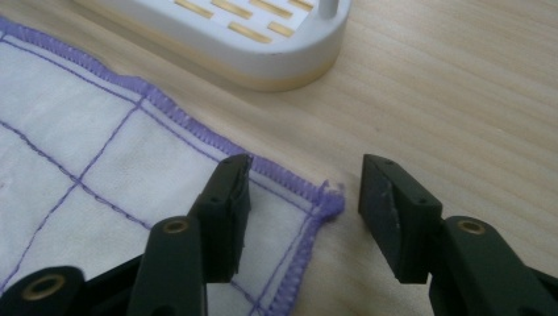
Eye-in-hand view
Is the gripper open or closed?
The gripper is open.

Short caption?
Gripper at a cloth's corner

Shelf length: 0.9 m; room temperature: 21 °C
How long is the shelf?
The shelf is 0.9 m long.

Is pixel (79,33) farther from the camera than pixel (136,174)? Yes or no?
Yes

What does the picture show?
A black gripper is positioned around the corner of a white cloth with purple stitching on a light wood-grain surface, near a white plastic object with slots.

